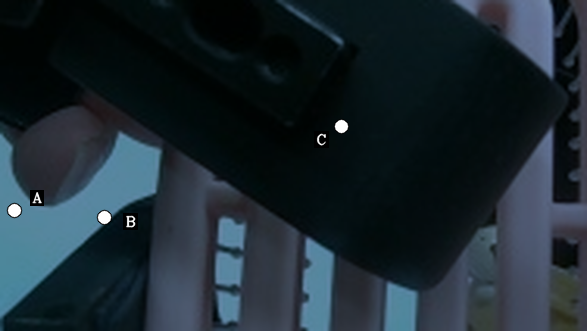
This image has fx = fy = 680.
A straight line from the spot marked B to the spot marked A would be 0.05 meters long.
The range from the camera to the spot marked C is 0.06 meters.
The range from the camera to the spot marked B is 0.41 meters.
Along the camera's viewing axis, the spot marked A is 0.39 meters out.
